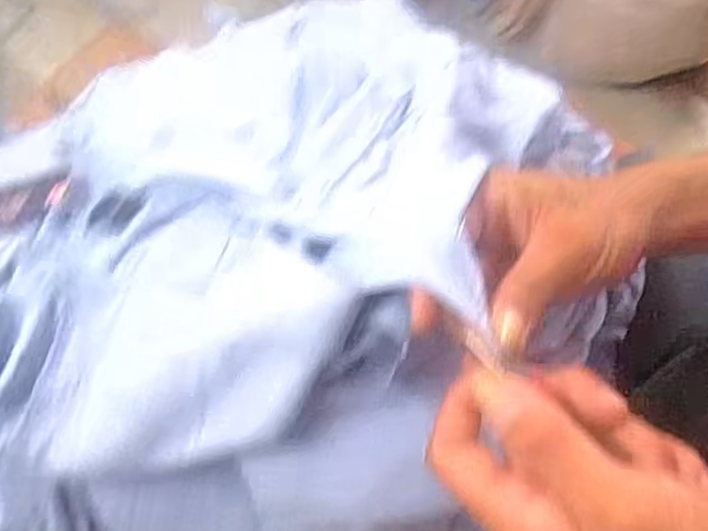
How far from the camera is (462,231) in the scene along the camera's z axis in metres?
0.280

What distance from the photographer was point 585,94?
1202mm

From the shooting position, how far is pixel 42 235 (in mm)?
419

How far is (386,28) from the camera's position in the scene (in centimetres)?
47.8

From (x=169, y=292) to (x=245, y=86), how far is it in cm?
15.1

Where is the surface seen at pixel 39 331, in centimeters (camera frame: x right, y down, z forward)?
(-17.2, 3.9, 39.1)

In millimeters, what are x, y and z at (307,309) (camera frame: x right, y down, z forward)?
(-20, 22, 314)

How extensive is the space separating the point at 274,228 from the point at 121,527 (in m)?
0.218

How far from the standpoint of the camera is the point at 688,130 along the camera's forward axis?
3.851 feet

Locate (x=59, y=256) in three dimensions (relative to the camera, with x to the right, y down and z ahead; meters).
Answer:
(-0.165, -0.003, 0.400)

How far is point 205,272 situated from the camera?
0.354 metres

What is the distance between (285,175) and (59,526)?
0.252 metres

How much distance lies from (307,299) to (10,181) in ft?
0.906

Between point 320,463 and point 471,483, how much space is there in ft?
0.423

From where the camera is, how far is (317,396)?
0.334 m

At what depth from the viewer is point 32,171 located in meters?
0.483

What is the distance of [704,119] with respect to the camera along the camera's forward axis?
117.1 cm
